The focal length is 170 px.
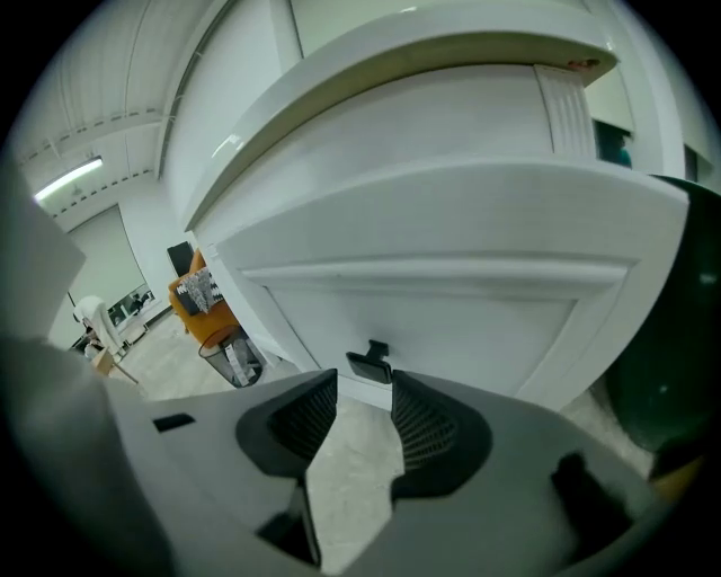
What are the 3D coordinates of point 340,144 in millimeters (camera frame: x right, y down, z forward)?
(-25, -157, 152)

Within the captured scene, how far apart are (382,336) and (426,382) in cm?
3.9

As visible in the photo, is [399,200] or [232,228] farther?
[232,228]

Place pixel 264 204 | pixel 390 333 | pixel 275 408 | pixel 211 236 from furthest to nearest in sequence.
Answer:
pixel 211 236 > pixel 264 204 > pixel 390 333 > pixel 275 408

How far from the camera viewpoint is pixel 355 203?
6.2cm

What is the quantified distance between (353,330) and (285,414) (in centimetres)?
6.6

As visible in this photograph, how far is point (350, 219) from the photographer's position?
6.5 centimetres

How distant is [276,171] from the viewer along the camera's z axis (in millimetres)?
204

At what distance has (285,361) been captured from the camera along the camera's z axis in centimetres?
83.2

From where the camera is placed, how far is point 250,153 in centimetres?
18.4

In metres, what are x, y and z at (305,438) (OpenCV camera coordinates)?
(-0.028, 0.072, 0.064)

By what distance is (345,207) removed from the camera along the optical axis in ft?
0.221

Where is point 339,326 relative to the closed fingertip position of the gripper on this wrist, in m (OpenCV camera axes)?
(-0.009, -0.027, 0.008)

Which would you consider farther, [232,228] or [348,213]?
[232,228]

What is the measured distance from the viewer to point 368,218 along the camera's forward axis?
64 mm

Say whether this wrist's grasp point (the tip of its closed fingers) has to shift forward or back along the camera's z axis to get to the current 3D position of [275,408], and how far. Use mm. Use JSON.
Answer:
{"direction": "back", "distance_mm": 54}

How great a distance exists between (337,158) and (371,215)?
157 mm

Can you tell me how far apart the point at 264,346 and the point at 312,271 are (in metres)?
0.769

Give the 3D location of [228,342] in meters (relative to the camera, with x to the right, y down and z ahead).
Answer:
(-0.824, 0.324, 0.851)

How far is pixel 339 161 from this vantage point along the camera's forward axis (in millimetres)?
164

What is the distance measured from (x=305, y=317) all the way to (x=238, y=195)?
0.319m

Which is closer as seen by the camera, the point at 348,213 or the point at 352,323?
the point at 348,213

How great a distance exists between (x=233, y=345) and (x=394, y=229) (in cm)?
103.2

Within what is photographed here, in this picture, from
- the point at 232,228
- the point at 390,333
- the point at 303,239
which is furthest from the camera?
the point at 232,228

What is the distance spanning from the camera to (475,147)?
10.4cm

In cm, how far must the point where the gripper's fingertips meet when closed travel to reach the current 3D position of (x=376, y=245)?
8.2

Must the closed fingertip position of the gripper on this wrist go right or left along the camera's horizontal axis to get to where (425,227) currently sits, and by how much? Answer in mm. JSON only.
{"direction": "right", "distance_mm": 29}
